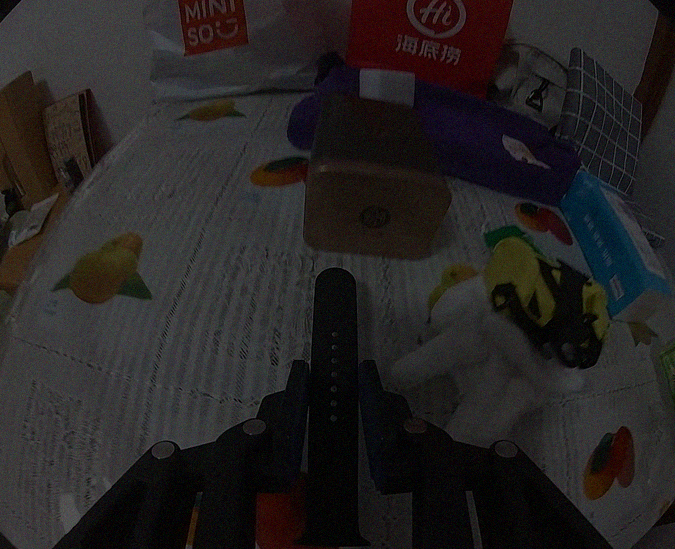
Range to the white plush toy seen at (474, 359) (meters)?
0.137 metres

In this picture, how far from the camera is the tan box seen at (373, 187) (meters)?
0.153 metres

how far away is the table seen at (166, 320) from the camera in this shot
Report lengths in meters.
0.149 metres

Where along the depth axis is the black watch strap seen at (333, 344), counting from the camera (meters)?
0.124 metres

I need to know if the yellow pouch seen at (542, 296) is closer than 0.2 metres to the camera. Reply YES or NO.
YES

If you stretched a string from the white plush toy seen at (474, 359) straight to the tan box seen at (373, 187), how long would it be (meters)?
0.102 metres

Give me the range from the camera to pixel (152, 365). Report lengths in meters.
0.132 metres

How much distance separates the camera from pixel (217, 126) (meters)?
0.281 metres

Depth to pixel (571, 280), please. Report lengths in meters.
0.160 metres

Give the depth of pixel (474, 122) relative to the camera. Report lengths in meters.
0.368 metres

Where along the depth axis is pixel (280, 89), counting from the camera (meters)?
0.347 metres

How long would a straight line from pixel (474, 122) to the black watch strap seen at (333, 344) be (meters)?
0.406 metres

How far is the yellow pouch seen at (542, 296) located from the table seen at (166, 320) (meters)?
0.210 metres

